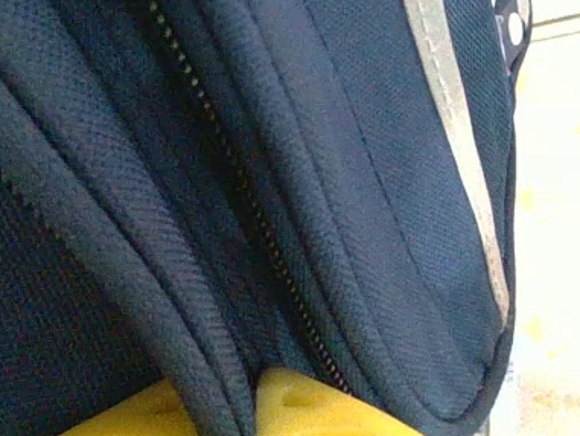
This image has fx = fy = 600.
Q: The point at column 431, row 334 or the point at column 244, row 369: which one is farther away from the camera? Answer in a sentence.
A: Ranking the point at column 431, row 334 and the point at column 244, row 369 by depth, the farther comes out as the point at column 431, row 334.
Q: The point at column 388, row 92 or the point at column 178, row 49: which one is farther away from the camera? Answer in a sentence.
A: Ranking the point at column 388, row 92 and the point at column 178, row 49 by depth, the farther comes out as the point at column 388, row 92.
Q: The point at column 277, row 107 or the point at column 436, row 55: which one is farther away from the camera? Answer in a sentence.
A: Ranking the point at column 277, row 107 and the point at column 436, row 55 by depth, the farther comes out as the point at column 436, row 55.
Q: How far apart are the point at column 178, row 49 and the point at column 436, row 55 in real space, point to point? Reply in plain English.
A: Straight-line distance, the point at column 178, row 49 to the point at column 436, row 55: 6.5cm.
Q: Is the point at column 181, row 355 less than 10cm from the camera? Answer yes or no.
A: Yes.
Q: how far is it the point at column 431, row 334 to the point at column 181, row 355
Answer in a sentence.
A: Taking depth into account, the point at column 431, row 334 and the point at column 181, row 355 are 5.4cm apart.
